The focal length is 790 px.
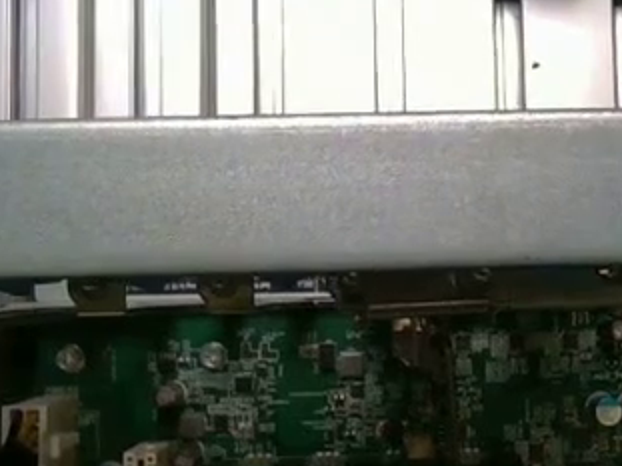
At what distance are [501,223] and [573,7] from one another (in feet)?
0.66

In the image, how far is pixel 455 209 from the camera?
0.268 feet

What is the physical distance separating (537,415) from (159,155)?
174mm

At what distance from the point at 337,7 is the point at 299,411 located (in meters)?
0.13

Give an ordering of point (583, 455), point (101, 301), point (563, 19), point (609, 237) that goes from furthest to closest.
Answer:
point (563, 19) > point (583, 455) > point (101, 301) > point (609, 237)

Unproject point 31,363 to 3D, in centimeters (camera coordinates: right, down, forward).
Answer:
(-8.1, 3.8, 24.0)

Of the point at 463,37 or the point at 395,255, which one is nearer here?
the point at 395,255

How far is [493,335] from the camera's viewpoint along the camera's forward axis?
8.98 inches

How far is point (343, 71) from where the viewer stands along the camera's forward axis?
258mm

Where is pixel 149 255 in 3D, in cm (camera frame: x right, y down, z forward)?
(-1.7, 0.2, 8.5)

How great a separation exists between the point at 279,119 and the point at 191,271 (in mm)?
18

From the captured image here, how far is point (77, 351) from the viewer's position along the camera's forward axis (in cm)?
23.8

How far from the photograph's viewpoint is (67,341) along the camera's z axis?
0.24 m

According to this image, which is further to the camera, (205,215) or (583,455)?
(583,455)

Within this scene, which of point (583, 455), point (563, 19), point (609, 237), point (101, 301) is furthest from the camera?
point (563, 19)

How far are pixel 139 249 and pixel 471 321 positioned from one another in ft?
0.53

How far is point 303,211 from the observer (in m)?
0.08

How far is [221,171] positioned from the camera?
8.4 centimetres

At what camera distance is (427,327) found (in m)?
0.23

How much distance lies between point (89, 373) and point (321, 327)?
0.07 m

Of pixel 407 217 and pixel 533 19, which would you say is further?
pixel 533 19

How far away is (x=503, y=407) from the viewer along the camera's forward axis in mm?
226

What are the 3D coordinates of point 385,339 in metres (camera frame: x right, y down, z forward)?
(0.022, 0.031, 0.231)
